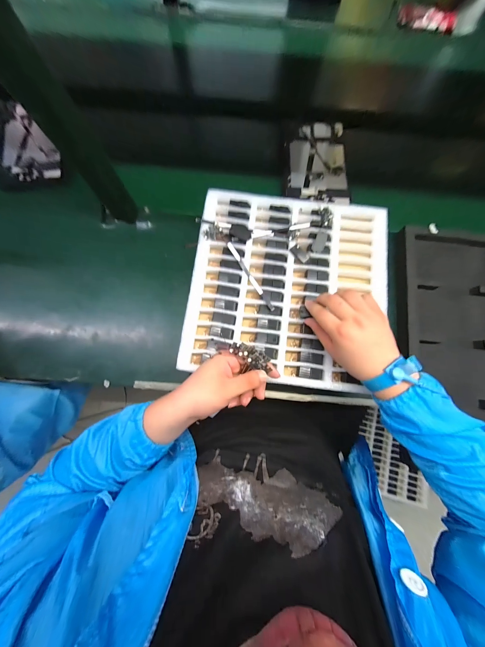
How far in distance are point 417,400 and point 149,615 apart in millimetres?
330

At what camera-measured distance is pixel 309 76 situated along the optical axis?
0.875 meters

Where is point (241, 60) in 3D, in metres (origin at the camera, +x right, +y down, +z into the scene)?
(-0.003, -0.986, 0.835)

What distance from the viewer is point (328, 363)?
0.367 m

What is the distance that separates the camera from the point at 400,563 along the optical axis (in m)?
0.221

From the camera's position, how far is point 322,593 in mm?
192

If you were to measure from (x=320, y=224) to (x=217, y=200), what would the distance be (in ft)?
0.655

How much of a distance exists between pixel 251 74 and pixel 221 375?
1.199m

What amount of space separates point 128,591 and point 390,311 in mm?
588

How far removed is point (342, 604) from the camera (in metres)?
0.187

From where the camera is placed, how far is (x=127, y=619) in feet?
0.492

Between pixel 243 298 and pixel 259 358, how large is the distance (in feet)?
0.443

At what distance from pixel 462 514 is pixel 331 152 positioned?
0.702 meters

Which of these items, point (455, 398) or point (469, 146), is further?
point (469, 146)

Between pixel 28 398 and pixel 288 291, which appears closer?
pixel 288 291

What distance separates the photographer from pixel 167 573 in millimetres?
178

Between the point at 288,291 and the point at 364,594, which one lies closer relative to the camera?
the point at 364,594

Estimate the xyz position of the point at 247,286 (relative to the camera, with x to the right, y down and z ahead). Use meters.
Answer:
(0.010, -0.069, 0.409)

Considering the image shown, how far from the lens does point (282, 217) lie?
42.2cm

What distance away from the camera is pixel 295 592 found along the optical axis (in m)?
0.189

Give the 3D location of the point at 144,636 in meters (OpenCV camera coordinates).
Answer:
(-0.064, 0.205, 0.146)

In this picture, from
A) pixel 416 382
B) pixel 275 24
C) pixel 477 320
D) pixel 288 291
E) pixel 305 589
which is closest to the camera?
pixel 305 589

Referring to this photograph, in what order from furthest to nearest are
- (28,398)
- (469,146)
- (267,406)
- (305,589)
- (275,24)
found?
(469,146) > (275,24) > (28,398) > (267,406) > (305,589)
